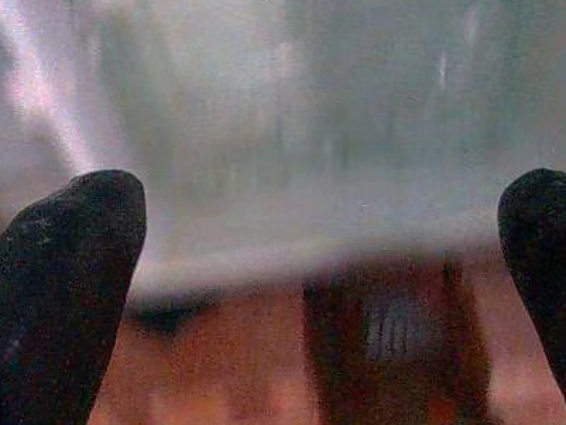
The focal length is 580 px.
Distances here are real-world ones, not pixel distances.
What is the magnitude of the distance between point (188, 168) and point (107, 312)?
500mm

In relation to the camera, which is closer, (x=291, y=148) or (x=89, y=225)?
(x=89, y=225)

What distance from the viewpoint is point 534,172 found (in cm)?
9.4

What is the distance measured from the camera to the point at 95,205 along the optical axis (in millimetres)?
84

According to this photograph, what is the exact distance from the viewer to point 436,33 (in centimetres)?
47.5

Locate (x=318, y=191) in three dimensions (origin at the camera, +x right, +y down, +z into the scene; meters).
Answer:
(0.035, -0.021, 0.569)

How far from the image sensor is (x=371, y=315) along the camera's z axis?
29.73 inches

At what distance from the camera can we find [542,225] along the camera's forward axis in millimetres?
85

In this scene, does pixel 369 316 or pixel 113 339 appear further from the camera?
pixel 369 316

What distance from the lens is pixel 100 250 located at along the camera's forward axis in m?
0.08

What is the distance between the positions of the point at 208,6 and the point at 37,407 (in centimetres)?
42.9

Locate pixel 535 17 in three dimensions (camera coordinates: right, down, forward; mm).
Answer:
(208, -160, 460)

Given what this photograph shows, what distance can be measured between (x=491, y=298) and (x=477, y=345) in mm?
42

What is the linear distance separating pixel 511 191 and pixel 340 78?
429mm

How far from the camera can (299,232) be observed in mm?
542

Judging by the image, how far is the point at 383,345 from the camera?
722mm

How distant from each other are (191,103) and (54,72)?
6.33 inches

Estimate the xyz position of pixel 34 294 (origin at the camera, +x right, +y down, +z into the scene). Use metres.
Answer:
(-0.028, 0.009, 0.066)

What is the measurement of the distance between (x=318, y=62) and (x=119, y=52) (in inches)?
6.76

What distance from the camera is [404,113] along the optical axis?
533mm

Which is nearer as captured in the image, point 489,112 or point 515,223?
point 515,223

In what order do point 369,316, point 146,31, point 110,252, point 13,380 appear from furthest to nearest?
point 369,316 → point 146,31 → point 110,252 → point 13,380

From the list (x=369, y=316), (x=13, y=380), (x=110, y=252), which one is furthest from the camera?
(x=369, y=316)
